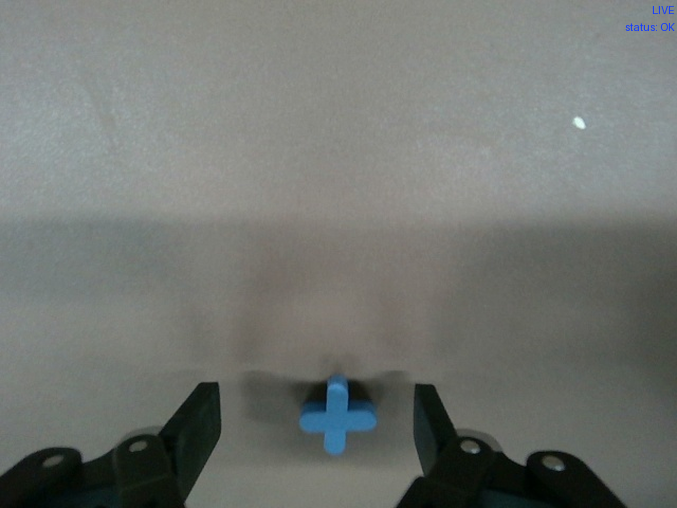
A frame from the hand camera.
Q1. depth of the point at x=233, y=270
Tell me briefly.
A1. Somewhere near 15.8 cm.

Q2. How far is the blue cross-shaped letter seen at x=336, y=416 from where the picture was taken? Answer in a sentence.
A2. I'd say 16.2 cm.

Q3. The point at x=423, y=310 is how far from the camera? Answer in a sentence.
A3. Its depth is about 16.2 cm.

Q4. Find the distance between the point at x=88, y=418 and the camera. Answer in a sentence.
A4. I'd estimate 16.7 cm.

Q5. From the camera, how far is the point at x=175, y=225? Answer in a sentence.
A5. The point at x=175, y=225 sits about 15.5 cm away.

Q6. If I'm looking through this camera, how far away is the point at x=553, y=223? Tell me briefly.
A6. Approximately 15.7 cm.

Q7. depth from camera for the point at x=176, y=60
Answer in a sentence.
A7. It's about 14.6 cm away.

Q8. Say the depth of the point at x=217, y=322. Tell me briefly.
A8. 16.2 cm, roughly.

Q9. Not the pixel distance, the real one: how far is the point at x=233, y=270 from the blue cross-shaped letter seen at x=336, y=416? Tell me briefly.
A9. Somewhere around 7.0 cm.

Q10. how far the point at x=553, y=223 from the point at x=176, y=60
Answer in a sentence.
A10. It comes to 15.3 cm.

